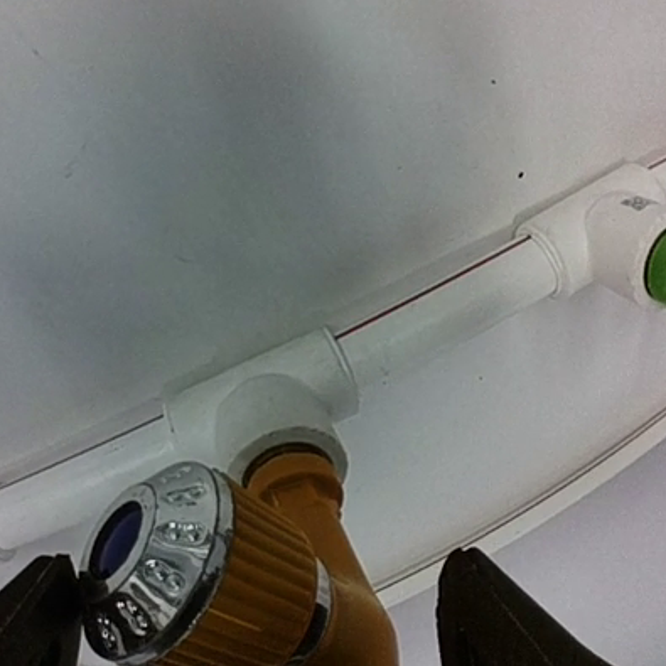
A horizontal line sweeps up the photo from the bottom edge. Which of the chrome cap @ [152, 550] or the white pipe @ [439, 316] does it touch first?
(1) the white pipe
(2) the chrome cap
2

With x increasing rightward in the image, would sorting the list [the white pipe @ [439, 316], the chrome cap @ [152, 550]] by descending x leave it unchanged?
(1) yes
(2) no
1

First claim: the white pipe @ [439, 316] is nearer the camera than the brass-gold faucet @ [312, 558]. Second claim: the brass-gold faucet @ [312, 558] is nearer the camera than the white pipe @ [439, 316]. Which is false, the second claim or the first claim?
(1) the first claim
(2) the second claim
1

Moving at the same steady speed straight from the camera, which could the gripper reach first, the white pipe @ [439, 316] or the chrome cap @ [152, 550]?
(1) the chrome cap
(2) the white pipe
1

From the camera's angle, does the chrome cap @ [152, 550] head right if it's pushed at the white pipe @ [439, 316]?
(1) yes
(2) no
1

